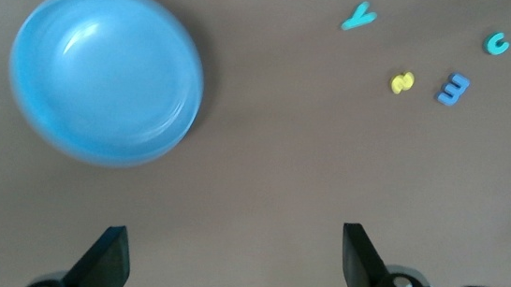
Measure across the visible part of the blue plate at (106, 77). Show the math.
Actual size ≈ 19.6 cm
Edges: (25, 21), (187, 129)
Apparent size = √((187 − 25)² + (129 − 21)²) = 195 px
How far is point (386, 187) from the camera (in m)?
0.48
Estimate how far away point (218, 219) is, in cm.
48.8
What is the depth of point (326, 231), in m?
0.50
